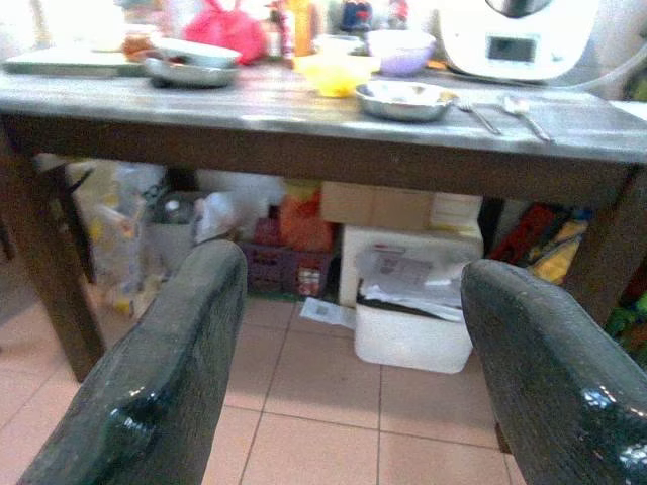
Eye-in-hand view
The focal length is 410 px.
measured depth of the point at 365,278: 100.1 cm
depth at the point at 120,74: 75.1 cm
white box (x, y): 414,323
